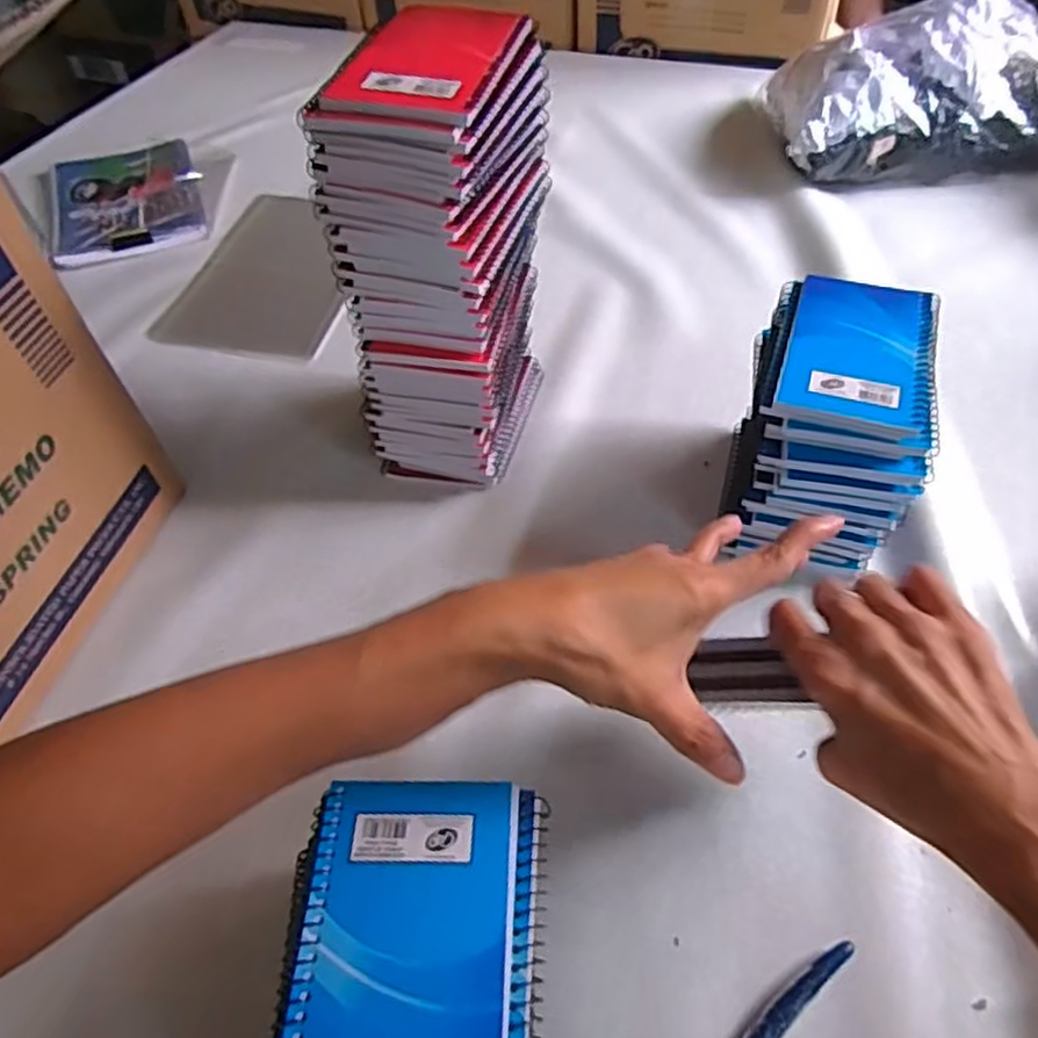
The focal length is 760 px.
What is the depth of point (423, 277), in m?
0.467
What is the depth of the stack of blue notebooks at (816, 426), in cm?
51.5
